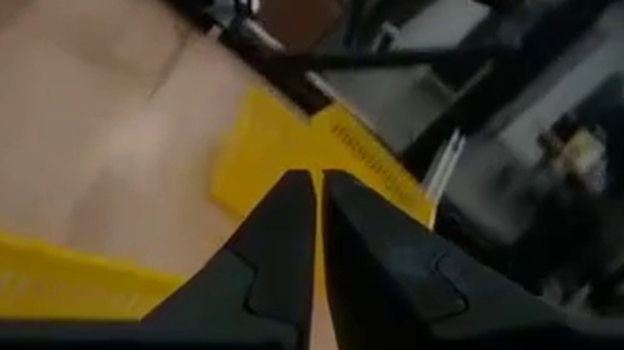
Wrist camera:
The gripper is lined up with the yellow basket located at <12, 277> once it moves one hundred three millimetres to the left and eighty-five millimetres down.
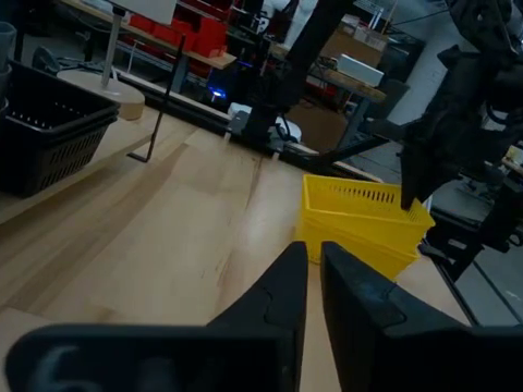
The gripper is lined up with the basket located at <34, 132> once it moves one hundred eighty-three millimetres to the left and seventeen millimetres up.
